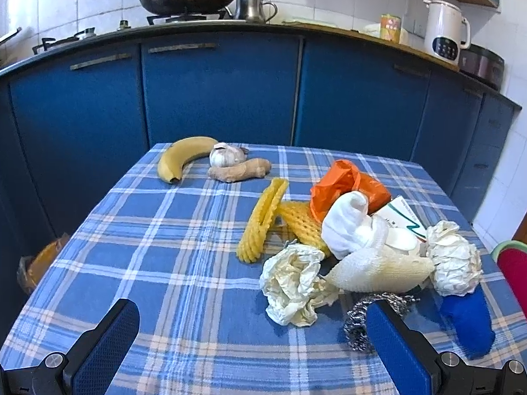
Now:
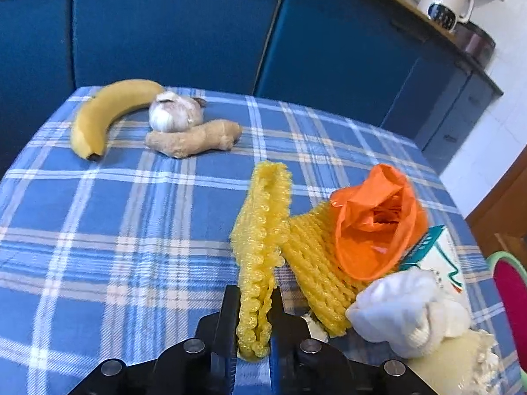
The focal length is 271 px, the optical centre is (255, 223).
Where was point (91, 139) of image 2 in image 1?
[173, 169]
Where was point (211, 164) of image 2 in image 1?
[251, 185]
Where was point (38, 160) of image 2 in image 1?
[134, 184]
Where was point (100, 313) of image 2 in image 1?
[176, 253]
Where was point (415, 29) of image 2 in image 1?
[417, 68]
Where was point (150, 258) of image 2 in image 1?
[209, 229]
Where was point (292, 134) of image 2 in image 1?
[309, 166]
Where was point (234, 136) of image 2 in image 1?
[265, 168]
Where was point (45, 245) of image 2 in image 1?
[142, 224]
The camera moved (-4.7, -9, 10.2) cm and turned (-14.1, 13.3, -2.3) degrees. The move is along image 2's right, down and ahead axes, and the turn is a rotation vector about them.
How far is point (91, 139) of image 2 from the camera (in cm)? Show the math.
In image 1: (173, 169)
Lens distortion: too large to triangulate
Depth by eye ≈ 19.3 cm
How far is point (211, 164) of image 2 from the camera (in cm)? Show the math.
In image 1: (251, 185)
Lens distortion: small
With the camera's turn undone = (251, 185) rotated by (14.1, -13.3, 2.3) degrees = (187, 109)
Shift in y = 109 - 164 = -55 px
Pixels from centre = 109 - 223 = -114 px
Depth = (focal length × move down - pixels from centre × move ahead) / shift = (271 × (-9) - (-114) × 10.2) / (-55) = (-2439 - (-1162.8)) / (-55) = -1276.2 / (-55) = 23.2 cm
